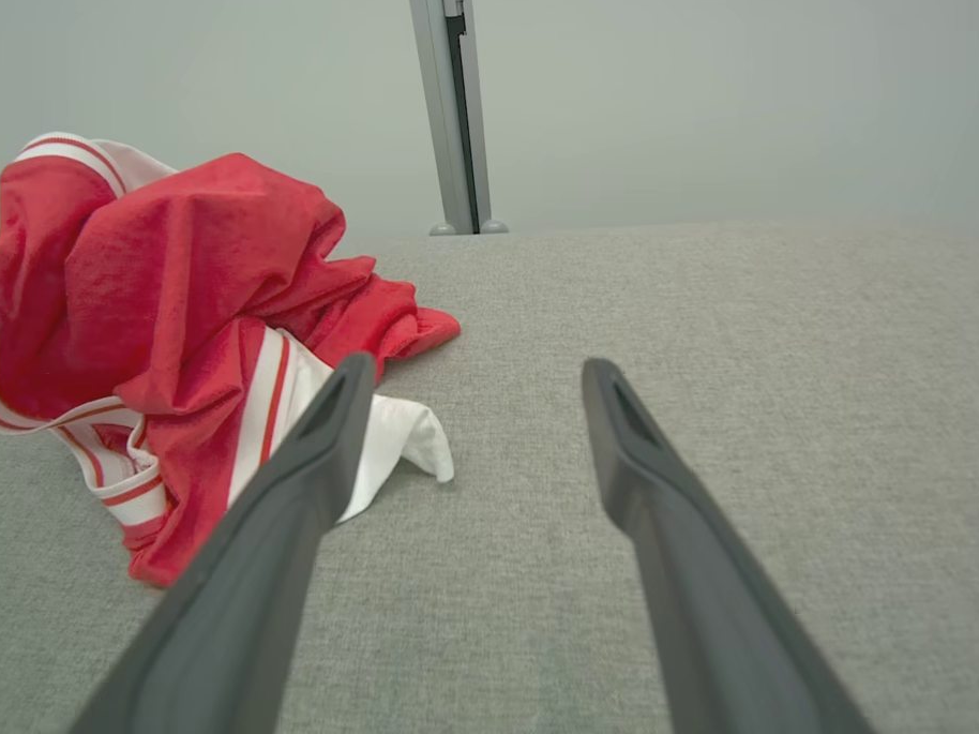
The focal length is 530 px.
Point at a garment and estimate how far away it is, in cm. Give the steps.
Location: (150, 330)
Edges: (45, 430), (301, 182)
Span in pixels = √((301 − 45)² + (430 − 182)²) = 356 px
Actual span ≈ 15.1 cm
Distance = focal length × actual span ÷ span in pixels = 530 × 15.1 ÷ 356 = 22.5 cm
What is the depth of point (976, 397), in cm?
23.2
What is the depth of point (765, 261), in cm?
34.6
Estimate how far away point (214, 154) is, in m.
0.699
